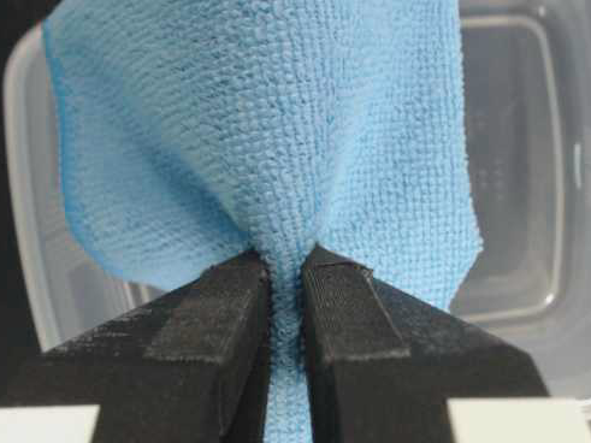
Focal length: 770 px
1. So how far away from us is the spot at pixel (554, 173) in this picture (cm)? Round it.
Approximately 28 cm.
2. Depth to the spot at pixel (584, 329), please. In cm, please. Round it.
Approximately 27 cm.
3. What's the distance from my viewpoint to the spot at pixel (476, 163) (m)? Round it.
Approximately 0.28 m.
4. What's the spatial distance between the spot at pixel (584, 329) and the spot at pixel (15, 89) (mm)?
Approximately 214 mm.
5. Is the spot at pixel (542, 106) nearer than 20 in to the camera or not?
Yes.
